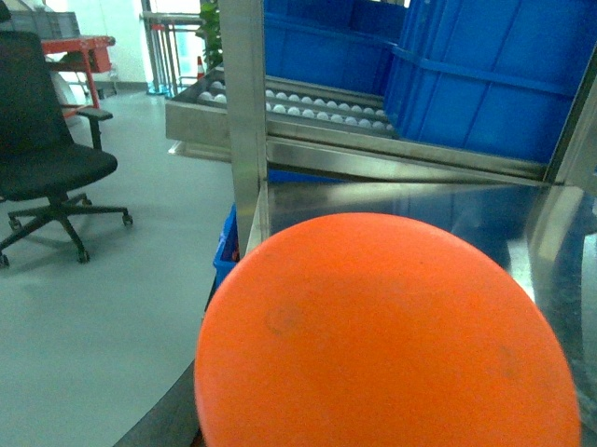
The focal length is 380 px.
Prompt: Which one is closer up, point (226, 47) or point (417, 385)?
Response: Point (417, 385).

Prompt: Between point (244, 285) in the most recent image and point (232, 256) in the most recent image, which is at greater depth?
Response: Point (232, 256) in the most recent image.

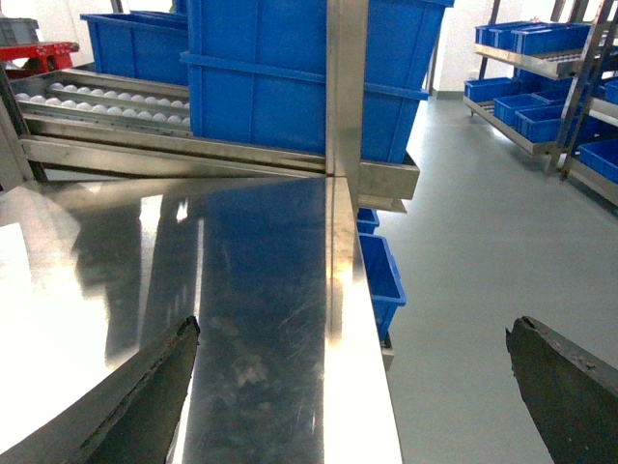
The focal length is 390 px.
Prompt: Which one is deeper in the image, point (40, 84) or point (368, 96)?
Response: Point (40, 84).

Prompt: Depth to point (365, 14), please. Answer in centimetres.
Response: 60.3 centimetres.

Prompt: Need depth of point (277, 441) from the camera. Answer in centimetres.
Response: 28.9 centimetres.

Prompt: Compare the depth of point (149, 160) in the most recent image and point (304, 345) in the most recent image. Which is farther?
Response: Point (149, 160) in the most recent image.

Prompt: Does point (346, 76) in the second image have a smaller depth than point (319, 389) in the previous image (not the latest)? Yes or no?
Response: No.

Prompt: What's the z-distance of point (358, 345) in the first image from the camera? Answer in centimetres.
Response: 6.4 centimetres.

